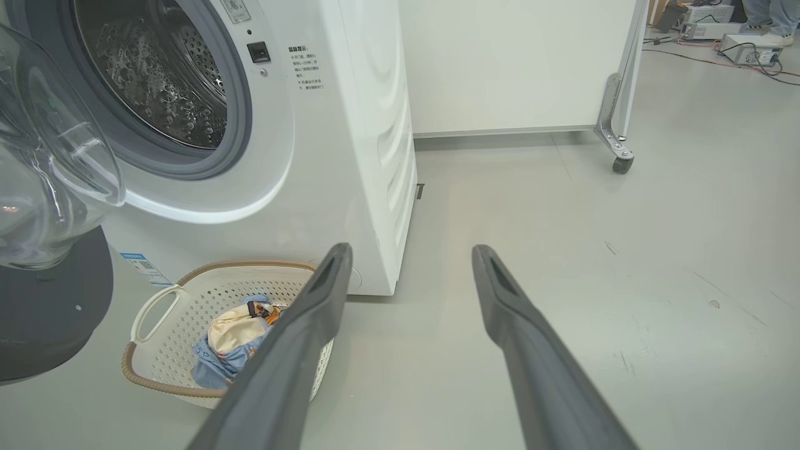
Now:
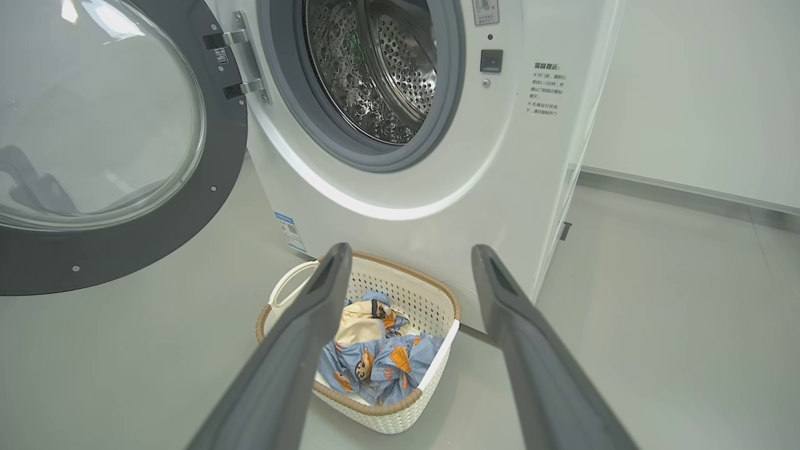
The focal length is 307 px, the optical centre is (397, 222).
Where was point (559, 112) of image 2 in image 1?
[324, 85]
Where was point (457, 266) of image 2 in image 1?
[313, 243]
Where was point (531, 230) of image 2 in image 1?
[352, 190]
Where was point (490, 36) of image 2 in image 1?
[249, 31]
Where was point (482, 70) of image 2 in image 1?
[255, 61]
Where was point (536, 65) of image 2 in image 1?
[290, 49]
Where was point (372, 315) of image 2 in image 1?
[251, 315]
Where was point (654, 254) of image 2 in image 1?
[489, 188]
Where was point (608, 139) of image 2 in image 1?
[434, 105]
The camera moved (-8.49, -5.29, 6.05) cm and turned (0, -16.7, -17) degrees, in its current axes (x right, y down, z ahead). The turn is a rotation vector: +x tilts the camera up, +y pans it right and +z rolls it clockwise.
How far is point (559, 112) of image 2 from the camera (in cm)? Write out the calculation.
Match in image 1: (324, 85)
Lens distortion: small
Corrected for the turn = (324, 85) rotated by (0, 16.7, 17) degrees = (456, 84)
Disparity in x = 456 − 559 = -103 px
Pixels from centre = 456 − 397 = 59 px
Depth = (focal length × move right − pixels from centre × move ahead) ÷ disparity = (307 × (-8.49) − 59 × 6.05) ÷ (-103) = (-2606.43 − 356.95) ÷ (-103) = -2963.38 ÷ (-103) = 28.8 cm
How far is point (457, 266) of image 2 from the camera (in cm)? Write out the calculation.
Match in image 1: (313, 243)
Lens distortion: small
Corrected for the turn = (313, 243) rotated by (0, 16.7, 17) degrees = (401, 231)
Disparity in x = 401 − 457 = -56 px
Pixels from centre = 401 − 397 = 4 px
Depth = (focal length × move right − pixels from centre × move ahead) ÷ disparity = (307 × (-8.49) − 4 × 6.05) ÷ (-56) = (-2606.43 − 24.2) ÷ (-56) = -2630.63 ÷ (-56) = 47.0 cm
